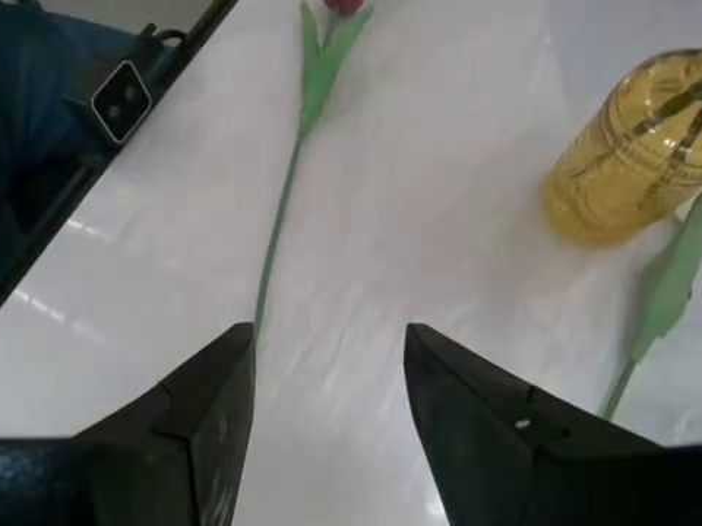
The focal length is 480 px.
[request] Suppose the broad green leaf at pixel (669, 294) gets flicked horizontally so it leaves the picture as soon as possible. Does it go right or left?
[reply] right
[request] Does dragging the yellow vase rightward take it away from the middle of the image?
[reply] yes
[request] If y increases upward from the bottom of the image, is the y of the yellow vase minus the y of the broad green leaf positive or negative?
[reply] positive
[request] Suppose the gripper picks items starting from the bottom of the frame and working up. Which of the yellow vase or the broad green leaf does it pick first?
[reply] the broad green leaf
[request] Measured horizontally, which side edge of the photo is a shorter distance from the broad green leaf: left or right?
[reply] right
